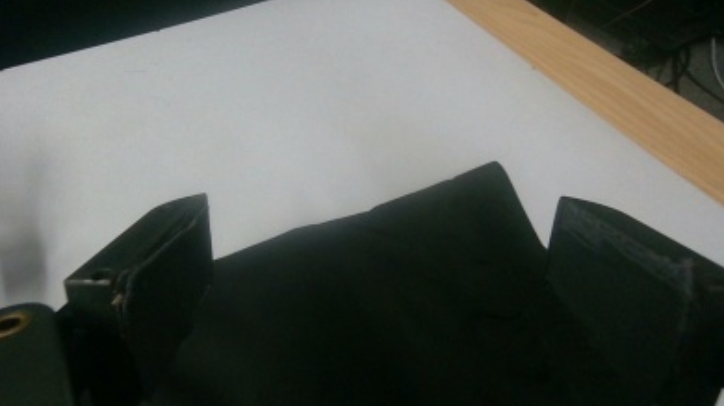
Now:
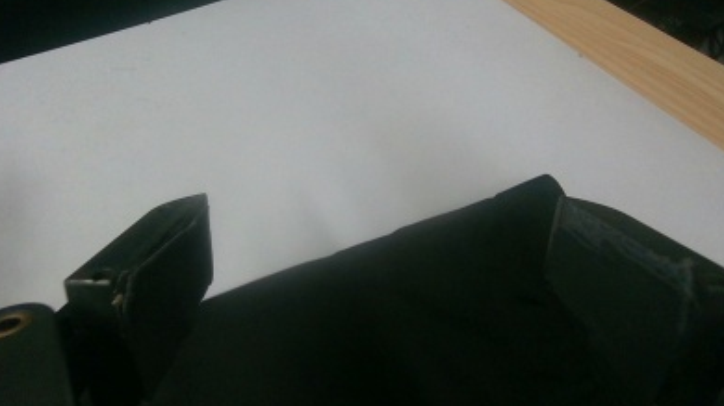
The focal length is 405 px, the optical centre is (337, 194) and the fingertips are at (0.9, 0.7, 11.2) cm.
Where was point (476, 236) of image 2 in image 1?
[437, 211]
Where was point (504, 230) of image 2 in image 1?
[459, 206]
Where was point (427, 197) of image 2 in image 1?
[397, 181]
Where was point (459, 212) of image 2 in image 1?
[422, 191]
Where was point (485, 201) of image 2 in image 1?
[444, 182]
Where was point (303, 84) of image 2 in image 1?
[295, 87]
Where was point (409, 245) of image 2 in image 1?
[382, 219]
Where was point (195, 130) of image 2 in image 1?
[201, 125]
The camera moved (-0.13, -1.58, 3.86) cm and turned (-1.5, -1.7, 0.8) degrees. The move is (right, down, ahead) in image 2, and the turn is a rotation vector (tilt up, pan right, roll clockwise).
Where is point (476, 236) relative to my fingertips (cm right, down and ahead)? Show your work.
Match in image 1: (437, 211)
Lens distortion: small
With the camera's turn undone = (437, 211) rotated by (1.5, 1.7, -0.8) degrees = (450, 199)
Disparity in y = 199 - 236 = -37 px
Pixels from centre = 199 - 194 = 5 px
Depth = (focal length * move down - pixels from centre * move ahead) / disparity = (405 * (-1.58) - 5 * 3.86) / (-37) = (-639.9 - 19.3) / (-37) = -659.2 / (-37) = 17.8 cm
Right of the camera = (x - centre x) * depth / focal length = (476 - 337) * 17.8 / 405 = 6.1 cm
Down from the camera = (y - centre y) * depth / focal length = (236 - 194) * 17.8 / 405 = 1.8 cm
Offset = (right, down, depth) - fingertips = (6.1, 1.8, 17.8) - (0.9, 0.7, 11.2) = (5.2, 1.1, 6.6) cm
Between the fingers? no
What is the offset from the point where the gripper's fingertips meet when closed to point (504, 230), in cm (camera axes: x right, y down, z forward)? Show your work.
Match in image 1: (459, 206)
Lens distortion: small
With the camera's turn undone = (459, 206) rotated by (1.5, 1.7, -0.8) degrees = (472, 194)
Disparity in y = 194 - 230 = -36 px
Pixels from centre = 194 - 194 = 0 px
Depth = (focal length * move down - pixels from centre * move ahead) / disparity = (405 * (-1.58) - 0 * 3.86) / (-36) = (-639.9 - 0) / (-36) = -639.9 / (-36) = 17.8 cm
Right of the camera = (x - centre x) * depth / focal length = (504 - 337) * 17.8 / 405 = 7.3 cm
Down from the camera = (y - centre y) * depth / focal length = (230 - 194) * 17.8 / 405 = 1.6 cm
Offset = (right, down, depth) - fingertips = (7.3, 1.6, 17.8) - (0.9, 0.7, 11.2) = (6.4, 0.9, 6.6) cm
Between the fingers? no
